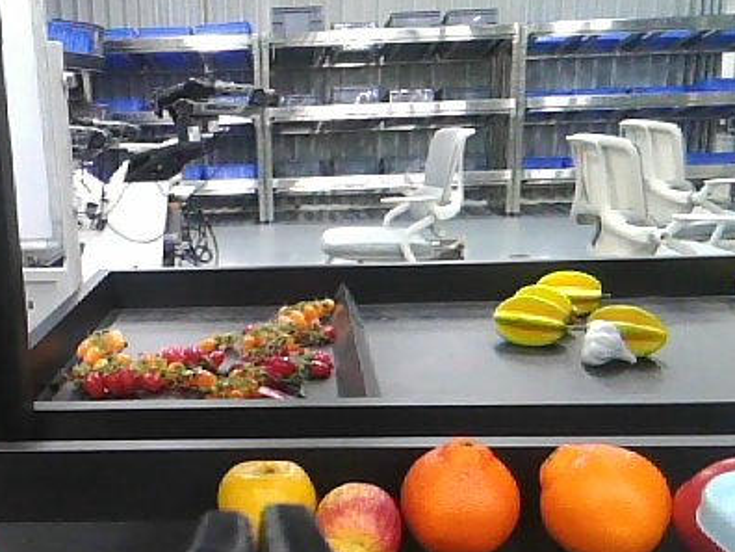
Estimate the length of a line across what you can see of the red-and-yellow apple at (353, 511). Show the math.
Actual size ≈ 6.8 cm
Opposite edges: (323, 496), (402, 537)
Size in pixels = sqrt((402 - 323)^2 + (537 - 496)^2) = 89 px
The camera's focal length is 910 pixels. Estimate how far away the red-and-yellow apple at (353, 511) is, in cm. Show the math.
Depth = focal length * actual size / size in pixels = 910 * 6.8 / 89 = 69.5 cm
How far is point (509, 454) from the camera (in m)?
0.783
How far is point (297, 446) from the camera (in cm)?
80.1
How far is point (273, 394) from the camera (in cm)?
108.8
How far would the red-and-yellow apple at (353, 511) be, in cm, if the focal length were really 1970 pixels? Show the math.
Depth = focal length * actual size / size in pixels = 1970 * 6.8 / 89 = 150.5 cm
